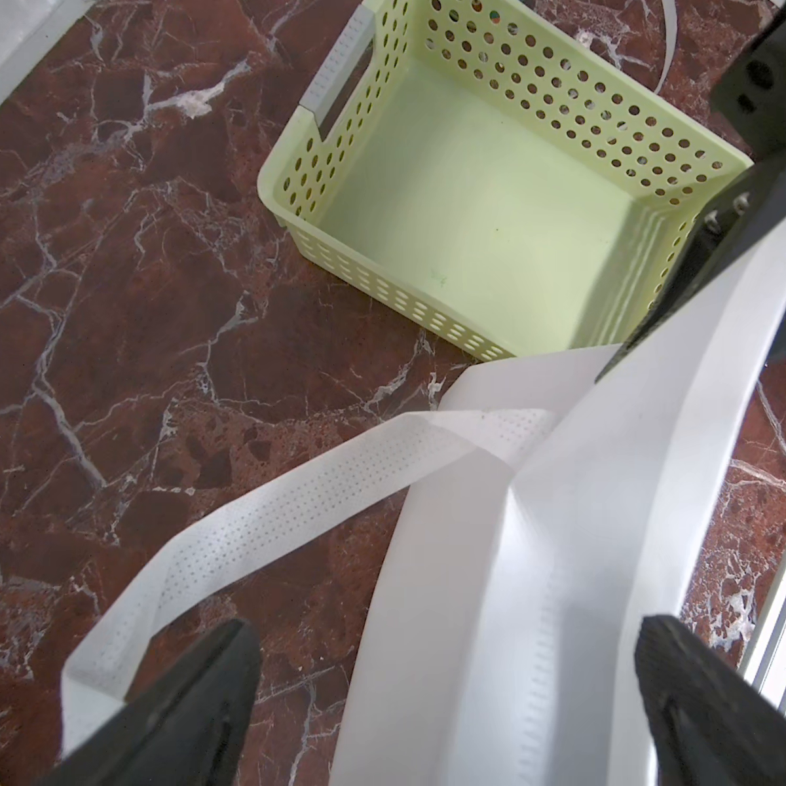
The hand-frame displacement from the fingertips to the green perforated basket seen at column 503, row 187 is 5 cm right, 6 cm up and 35 cm forward.
